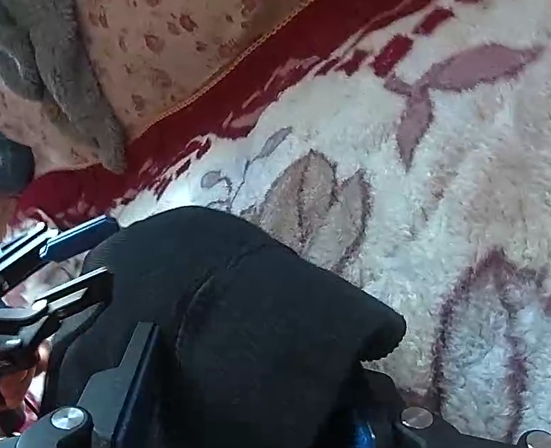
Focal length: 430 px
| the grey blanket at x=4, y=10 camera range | 52 centimetres. |
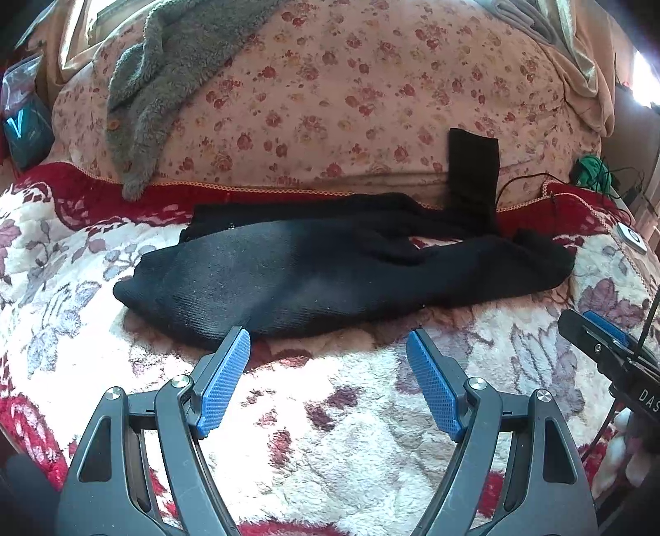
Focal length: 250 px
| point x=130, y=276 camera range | 22 centimetres. |
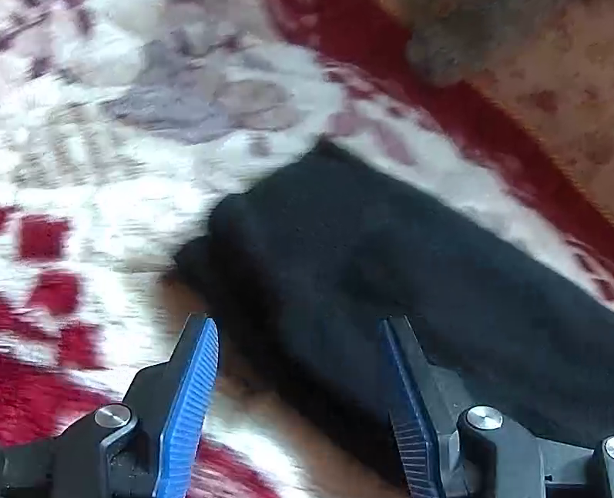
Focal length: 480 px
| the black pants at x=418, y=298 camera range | 20 centimetres. |
